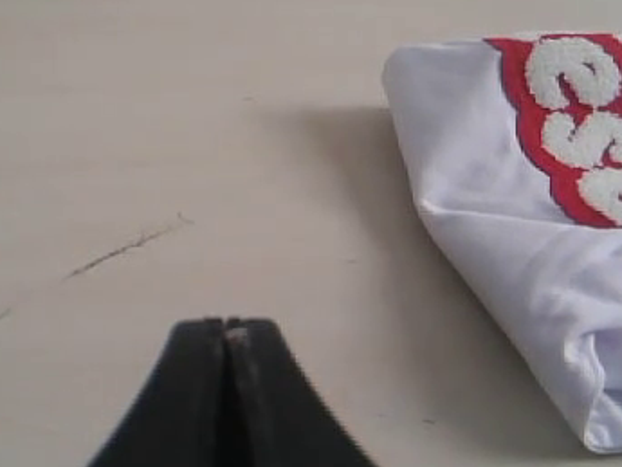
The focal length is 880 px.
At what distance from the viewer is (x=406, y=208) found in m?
0.423

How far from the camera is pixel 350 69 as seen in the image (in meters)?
0.518

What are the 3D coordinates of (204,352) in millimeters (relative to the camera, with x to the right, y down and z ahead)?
(-12, 14, 105)

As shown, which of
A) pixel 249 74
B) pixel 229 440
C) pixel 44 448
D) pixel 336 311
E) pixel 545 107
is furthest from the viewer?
pixel 249 74

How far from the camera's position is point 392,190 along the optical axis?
0.432 m

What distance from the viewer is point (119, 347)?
1.128 feet

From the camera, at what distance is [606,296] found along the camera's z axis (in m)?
0.344

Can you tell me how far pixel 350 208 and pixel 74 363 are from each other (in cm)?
15.0

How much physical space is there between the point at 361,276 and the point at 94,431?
131mm

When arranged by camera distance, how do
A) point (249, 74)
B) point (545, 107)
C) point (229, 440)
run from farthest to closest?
point (249, 74) → point (545, 107) → point (229, 440)

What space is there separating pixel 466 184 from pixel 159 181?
14.2cm

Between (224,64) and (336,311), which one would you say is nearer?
(336,311)

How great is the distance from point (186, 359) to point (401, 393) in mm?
245

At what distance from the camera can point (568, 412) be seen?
1.094ft

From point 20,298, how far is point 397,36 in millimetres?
299

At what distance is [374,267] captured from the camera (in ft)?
1.282

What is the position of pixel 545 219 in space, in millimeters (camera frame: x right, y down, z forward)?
(98, -7, 391)

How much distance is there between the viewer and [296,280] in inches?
14.92

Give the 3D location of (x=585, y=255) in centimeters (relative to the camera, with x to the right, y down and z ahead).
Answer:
(10.3, 0.7, 35.6)

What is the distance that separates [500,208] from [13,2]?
34.1cm

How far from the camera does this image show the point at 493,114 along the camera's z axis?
1.389 ft

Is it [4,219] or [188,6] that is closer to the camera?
[4,219]

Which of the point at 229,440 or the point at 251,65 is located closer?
the point at 229,440
